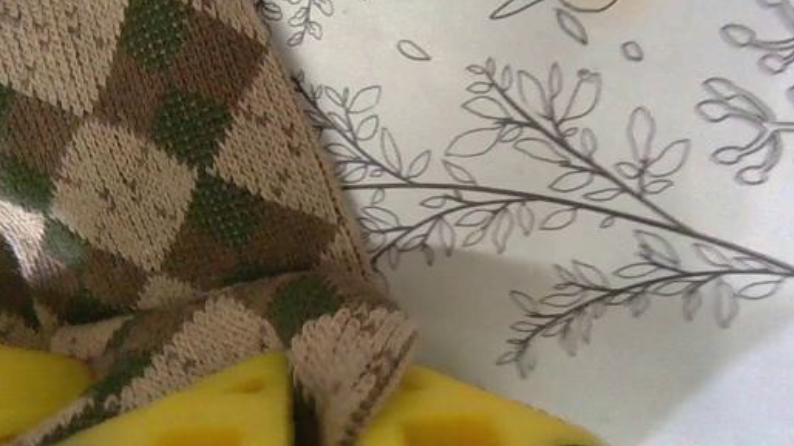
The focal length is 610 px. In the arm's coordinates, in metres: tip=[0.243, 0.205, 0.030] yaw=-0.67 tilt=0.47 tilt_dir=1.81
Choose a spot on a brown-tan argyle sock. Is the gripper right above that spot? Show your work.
Brown-tan argyle sock: pixel (119, 195)
Spot straight below the gripper: (322, 381)
Gap right in the picture ≈ -0.043 m
Gap up in the picture ≈ 0.025 m
Picture right, in the arm's axes = (cos(yaw), sin(yaw)) = (cos(-0.67), sin(-0.67)) = (0.784, -0.621)
Picture up, in the arm's axes = (-sin(yaw), cos(yaw)) = (0.621, 0.784)
Move = gap right × picture right + gap up × picture up = -0.043 × (0.784, -0.621) + 0.025 × (0.621, 0.784) = (-0.018, 0.046) m
Goal = tip + move = (0.243, 0.205) + (-0.018, 0.046) = (0.225, 0.251) m
Length of the move = √((-0.018)² + 0.046²) = 0.049 m
Lined up (within 0.02 m)? 0.049 ≥ 0.02, so no
